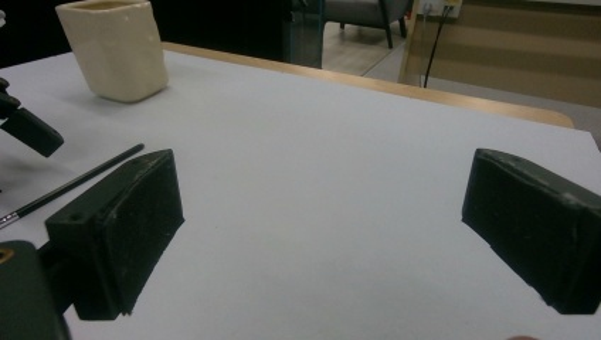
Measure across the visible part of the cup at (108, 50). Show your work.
Actual span ~ 10.0 cm
Edges: (76, 59), (158, 36)
Span in pixels = sqrt((158 - 76)**2 + (59 - 36)**2) = 85 px
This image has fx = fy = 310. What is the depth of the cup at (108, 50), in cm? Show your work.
Distance = focal length * actual span / span in pixels = 310 * 10.0 / 85 = 36.5 cm
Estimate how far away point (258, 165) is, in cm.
29.0
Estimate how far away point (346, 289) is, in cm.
18.5
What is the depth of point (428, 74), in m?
1.46
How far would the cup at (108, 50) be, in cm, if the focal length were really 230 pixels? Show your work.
Distance = focal length * actual span / span in pixels = 230 * 10.0 / 85 = 27.1 cm
